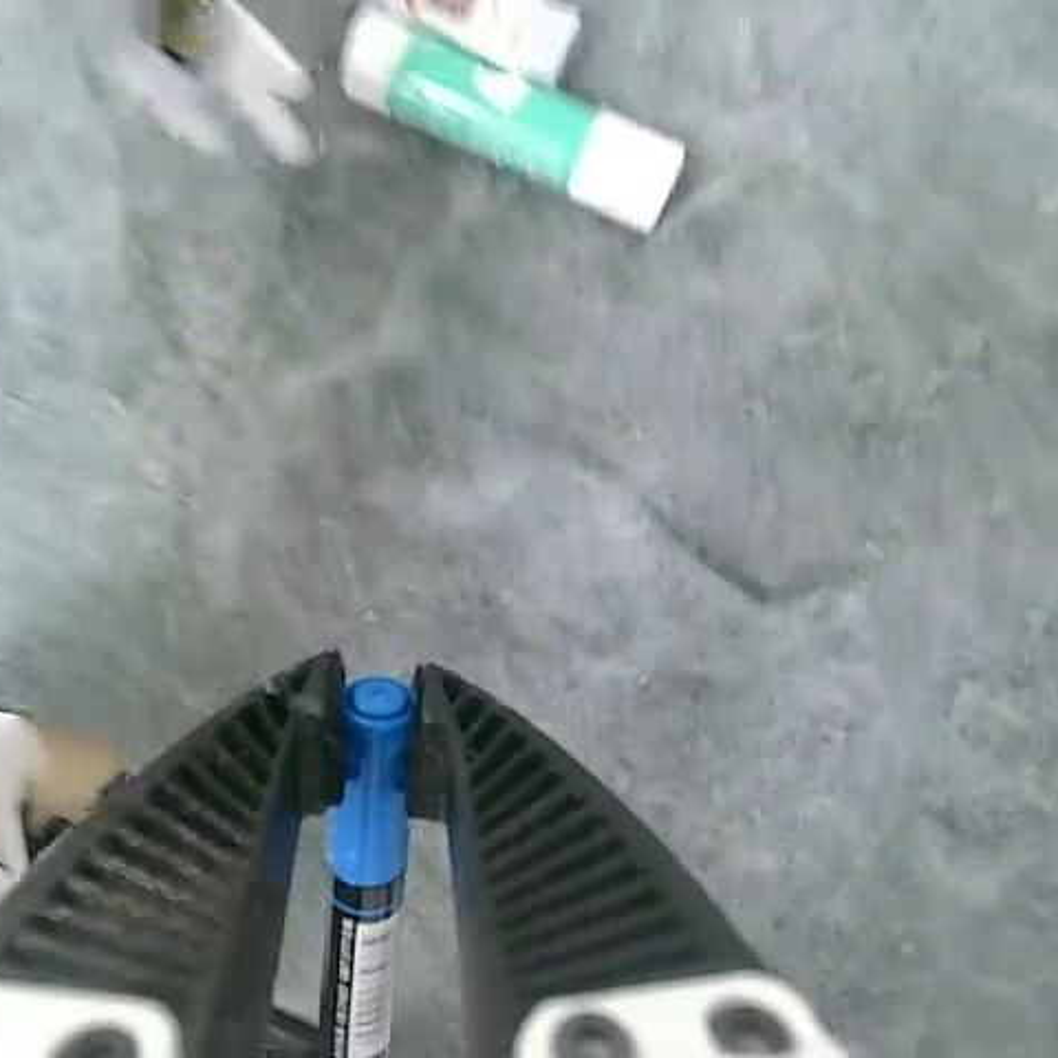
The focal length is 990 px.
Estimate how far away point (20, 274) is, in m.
0.276
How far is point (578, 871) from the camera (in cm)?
9.5
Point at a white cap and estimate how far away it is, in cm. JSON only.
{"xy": [629, 166], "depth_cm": 23.4}
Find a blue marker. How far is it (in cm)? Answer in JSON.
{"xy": [369, 832], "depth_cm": 12.7}
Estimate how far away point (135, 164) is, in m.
0.266
